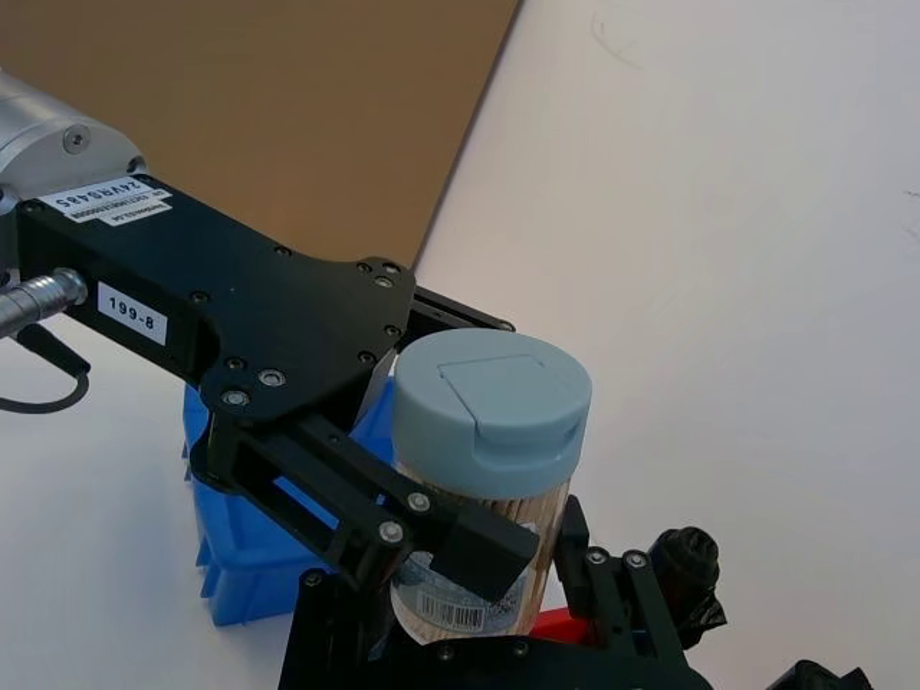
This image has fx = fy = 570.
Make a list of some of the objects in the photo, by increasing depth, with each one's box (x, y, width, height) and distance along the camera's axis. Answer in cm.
1. blue plastic basket: [184, 381, 208, 244]; 30.0 cm
2. red object: [530, 608, 61, 36]; 35.3 cm

